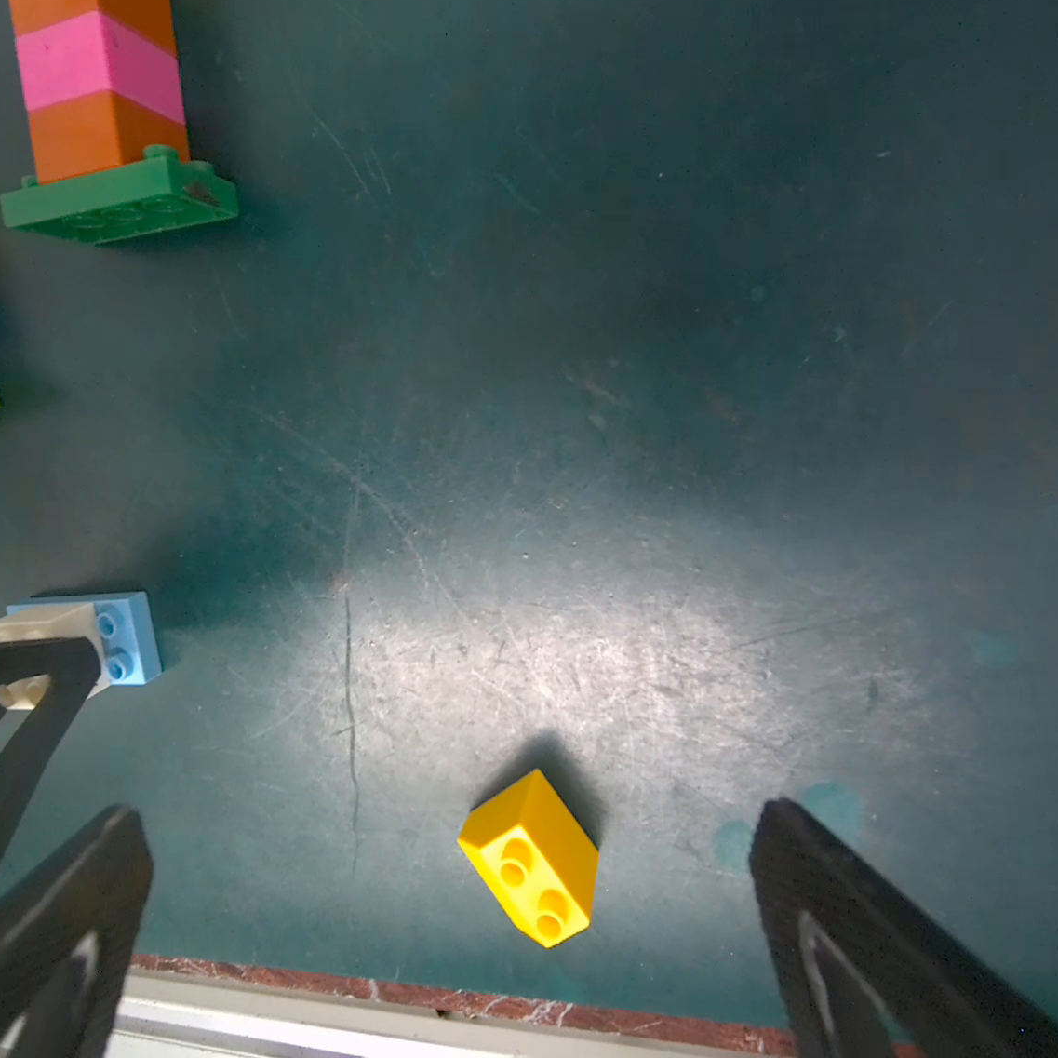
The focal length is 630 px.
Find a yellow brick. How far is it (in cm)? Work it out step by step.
Pixel: (525, 842)
Opposite edges: (495, 893), (583, 832)
Span in the image = sqrt((583 - 495)^2 + (893 - 832)^2) = 107 px
Physical span ≈ 3.3 cm
Distance = focal length * physical span / span in the image = 630 * 3.3 / 107 = 19.4 cm
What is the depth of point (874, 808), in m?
0.174
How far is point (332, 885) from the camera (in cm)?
23.8
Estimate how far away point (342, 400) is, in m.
0.205
